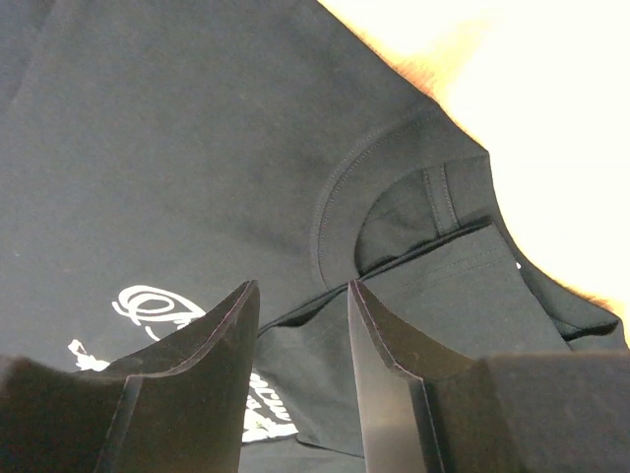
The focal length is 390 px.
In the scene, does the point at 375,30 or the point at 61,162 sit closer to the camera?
the point at 375,30

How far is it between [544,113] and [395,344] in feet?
0.465

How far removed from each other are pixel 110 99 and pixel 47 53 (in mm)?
39

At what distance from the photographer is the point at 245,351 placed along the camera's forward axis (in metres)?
0.122

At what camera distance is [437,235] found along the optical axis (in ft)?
0.683

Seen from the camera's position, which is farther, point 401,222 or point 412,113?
point 401,222

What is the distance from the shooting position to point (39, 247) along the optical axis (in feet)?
0.940

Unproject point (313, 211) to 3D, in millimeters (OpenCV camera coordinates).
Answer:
(-2, -15, 218)

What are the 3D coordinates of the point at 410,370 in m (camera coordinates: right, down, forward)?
(0.016, 0.023, 0.067)

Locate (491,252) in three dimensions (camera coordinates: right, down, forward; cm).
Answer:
(9.2, 0.7, 20.4)

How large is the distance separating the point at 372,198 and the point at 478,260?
0.219 feet

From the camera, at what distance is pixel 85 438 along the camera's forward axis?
0.045m

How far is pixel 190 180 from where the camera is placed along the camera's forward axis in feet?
0.745

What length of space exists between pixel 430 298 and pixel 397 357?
0.160 meters

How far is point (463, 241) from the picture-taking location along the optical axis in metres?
0.203

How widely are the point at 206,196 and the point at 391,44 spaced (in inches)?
5.16

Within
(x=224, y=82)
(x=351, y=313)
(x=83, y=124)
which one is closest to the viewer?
(x=351, y=313)

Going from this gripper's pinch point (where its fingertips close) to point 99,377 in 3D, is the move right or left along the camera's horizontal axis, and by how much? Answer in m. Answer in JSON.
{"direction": "left", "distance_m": 0.018}

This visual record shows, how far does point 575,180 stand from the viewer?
0.180m

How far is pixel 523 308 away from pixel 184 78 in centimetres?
22.0

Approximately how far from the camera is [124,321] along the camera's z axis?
0.308 meters

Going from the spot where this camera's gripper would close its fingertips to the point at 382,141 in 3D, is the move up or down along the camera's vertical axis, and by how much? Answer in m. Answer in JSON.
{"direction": "up", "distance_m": 0.067}

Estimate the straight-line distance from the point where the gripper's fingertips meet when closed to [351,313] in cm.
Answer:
2.2

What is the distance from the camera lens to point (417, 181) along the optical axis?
19.5cm

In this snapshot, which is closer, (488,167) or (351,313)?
(351,313)

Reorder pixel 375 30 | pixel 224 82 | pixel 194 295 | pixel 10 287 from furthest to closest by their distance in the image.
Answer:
pixel 10 287 > pixel 194 295 > pixel 224 82 > pixel 375 30

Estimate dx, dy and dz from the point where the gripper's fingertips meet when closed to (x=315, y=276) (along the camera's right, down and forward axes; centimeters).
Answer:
(0.5, 0.4, 8.9)
